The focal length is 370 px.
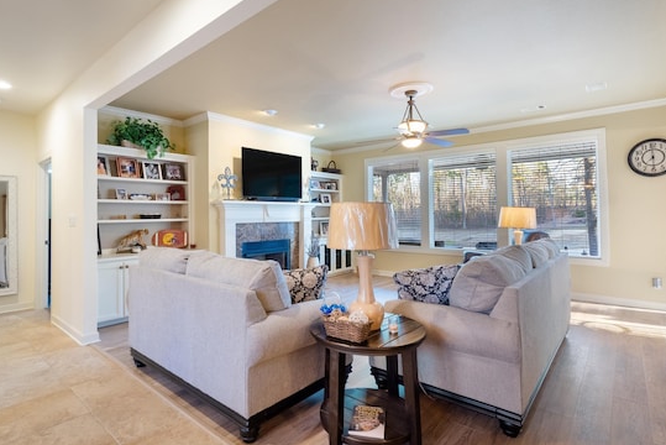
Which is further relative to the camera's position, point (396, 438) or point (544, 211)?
point (544, 211)

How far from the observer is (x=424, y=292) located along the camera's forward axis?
240 cm

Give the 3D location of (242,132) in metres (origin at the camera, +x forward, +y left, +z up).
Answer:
(5.30, 1.34, 1.32)

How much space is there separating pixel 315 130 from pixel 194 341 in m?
4.36

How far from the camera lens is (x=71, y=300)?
11.9 ft

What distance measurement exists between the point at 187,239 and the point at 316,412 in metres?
3.47

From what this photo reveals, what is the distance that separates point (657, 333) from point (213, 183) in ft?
17.3

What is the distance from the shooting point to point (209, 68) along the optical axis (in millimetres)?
3396

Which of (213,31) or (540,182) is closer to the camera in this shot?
(213,31)

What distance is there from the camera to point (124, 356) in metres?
3.12

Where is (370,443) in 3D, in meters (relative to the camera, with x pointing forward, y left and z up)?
(1.79, -0.17, -1.05)

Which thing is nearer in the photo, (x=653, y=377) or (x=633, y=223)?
(x=653, y=377)

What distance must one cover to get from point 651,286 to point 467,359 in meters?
4.25

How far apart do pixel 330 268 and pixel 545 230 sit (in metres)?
3.64

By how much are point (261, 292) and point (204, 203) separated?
10.5ft

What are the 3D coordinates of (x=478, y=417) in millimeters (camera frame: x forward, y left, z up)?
(2293, -869, -1170)

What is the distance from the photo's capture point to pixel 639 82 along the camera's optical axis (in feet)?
13.6

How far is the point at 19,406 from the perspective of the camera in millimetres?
2276

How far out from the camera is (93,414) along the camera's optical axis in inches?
86.5

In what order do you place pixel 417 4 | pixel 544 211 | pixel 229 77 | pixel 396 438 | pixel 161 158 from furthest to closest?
pixel 544 211 > pixel 161 158 > pixel 229 77 > pixel 417 4 > pixel 396 438

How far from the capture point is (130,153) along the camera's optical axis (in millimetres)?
4336

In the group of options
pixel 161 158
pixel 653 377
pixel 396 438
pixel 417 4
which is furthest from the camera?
pixel 161 158

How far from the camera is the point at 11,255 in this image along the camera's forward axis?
4498mm
